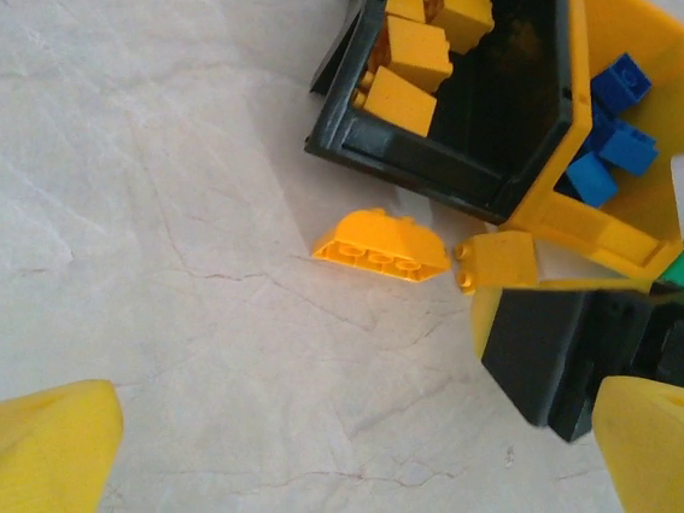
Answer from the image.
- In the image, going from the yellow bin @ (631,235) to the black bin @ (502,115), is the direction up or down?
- Up
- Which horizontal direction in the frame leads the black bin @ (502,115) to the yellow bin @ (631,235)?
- Right
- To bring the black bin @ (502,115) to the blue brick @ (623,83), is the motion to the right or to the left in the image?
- Right
